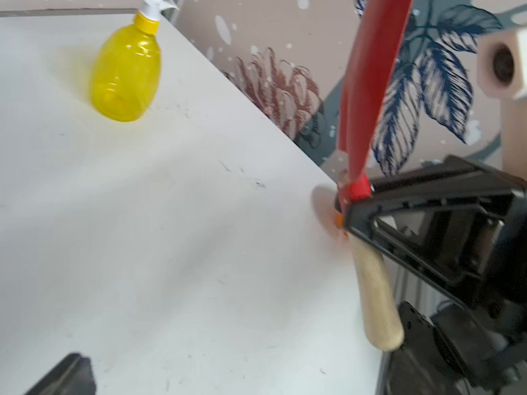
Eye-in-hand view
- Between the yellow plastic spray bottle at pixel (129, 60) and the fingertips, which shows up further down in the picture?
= the fingertips
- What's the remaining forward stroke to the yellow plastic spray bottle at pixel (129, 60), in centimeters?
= 39
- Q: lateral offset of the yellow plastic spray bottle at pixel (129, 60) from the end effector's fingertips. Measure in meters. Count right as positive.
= -0.15
